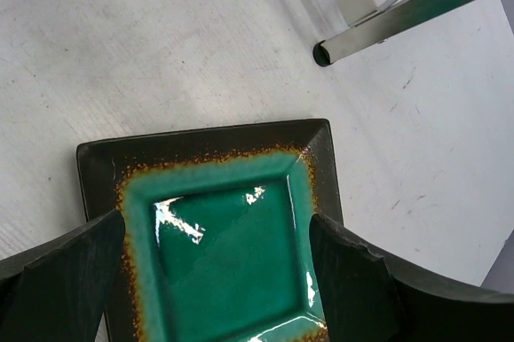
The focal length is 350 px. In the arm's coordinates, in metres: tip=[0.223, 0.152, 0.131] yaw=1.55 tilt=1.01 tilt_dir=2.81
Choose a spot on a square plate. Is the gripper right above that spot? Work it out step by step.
Square plate: at (215, 307)
Spot straight below the gripper: (155, 212)
Gap right in the image: about 0.049 m
Gap up in the image: about -0.074 m
Image right, in the arm's axes = (cos(yaw), sin(yaw)) = (cos(1.55), sin(1.55)) = (0.021, 1.000)
Image up, in the arm's axes = (-sin(yaw), cos(yaw)) = (-1.000, 0.021)
Move = gap right * image right + gap up * image up = 0.049 * (0.021, 1.000) + (-0.074) * (-1.000, 0.021) = (0.075, 0.047) m
New position = tip + move = (0.223, 0.152) + (0.075, 0.047) = (0.298, 0.199) m
Distance to move = sqrt(0.075^2 + 0.047^2) = 0.089 m
Lined up (within 0.02 m)? 0.089 >= 0.02, so no
